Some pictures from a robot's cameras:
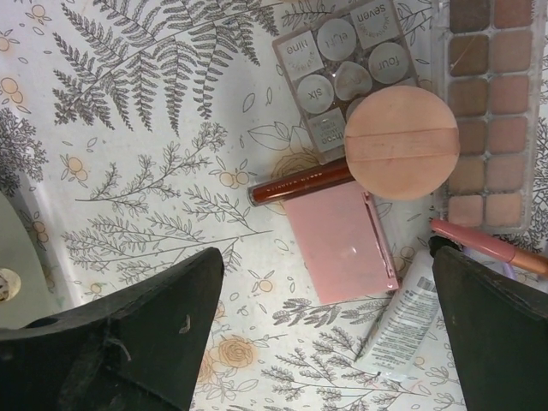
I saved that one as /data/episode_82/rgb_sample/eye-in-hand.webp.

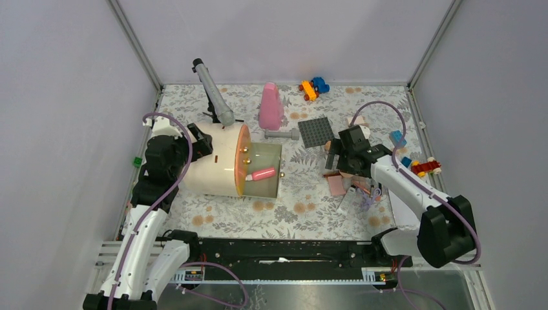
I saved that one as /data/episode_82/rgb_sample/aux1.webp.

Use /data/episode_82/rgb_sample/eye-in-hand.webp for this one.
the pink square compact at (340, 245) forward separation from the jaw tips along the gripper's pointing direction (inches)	2
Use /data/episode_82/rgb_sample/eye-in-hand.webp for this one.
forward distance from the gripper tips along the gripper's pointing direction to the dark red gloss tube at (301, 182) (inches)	3
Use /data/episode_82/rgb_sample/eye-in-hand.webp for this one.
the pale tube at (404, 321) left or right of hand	right
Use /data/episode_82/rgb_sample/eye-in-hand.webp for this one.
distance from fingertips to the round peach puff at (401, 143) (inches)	3
